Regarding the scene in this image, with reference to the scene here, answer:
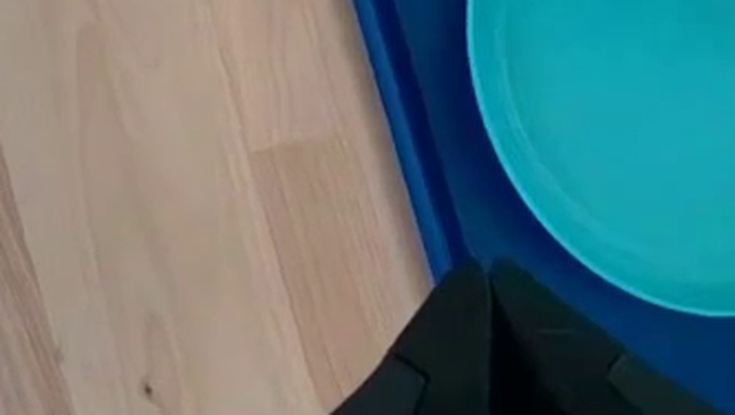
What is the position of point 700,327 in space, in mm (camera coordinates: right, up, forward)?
(164, -59, 339)

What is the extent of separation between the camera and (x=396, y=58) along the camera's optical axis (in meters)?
0.314

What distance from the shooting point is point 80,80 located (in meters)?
0.302

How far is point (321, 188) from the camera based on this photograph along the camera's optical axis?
0.315m

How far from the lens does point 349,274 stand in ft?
1.036

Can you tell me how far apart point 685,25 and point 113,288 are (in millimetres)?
291

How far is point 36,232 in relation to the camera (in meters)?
0.299

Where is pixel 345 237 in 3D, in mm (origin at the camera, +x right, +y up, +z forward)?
(-9, -13, 316)

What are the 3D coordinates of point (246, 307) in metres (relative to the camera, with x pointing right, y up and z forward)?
(-0.051, -0.042, 0.310)

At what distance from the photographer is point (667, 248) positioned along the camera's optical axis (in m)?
0.326

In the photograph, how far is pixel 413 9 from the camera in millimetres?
322

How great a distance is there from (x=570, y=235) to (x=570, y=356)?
0.245 meters

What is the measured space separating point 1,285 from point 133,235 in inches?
2.10

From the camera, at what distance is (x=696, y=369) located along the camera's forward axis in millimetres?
338

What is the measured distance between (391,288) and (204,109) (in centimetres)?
11.2

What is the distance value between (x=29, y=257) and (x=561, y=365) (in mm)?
277

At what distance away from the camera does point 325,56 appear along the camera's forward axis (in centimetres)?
31.5

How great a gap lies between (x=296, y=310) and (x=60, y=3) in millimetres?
161
